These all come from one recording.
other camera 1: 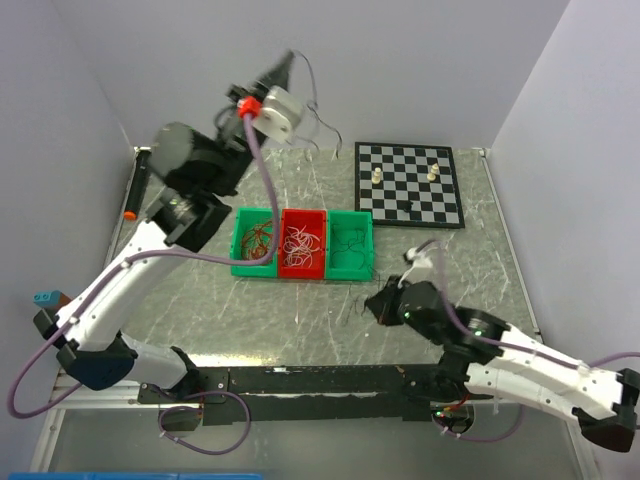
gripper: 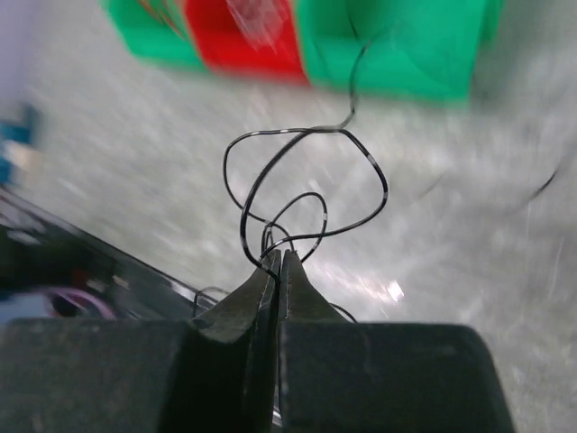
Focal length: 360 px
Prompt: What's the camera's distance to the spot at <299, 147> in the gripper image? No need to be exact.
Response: 0.31 m

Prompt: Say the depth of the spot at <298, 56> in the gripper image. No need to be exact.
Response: 0.27 m

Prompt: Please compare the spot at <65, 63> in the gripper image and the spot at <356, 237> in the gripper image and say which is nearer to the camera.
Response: The spot at <356, 237> in the gripper image

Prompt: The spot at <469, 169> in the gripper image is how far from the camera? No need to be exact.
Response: 0.24 m

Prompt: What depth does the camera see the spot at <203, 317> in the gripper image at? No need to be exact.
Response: 0.08 m

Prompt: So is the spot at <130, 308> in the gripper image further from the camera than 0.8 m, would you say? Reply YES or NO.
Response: NO

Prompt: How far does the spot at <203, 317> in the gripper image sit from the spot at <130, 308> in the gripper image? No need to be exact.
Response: 0.39 m

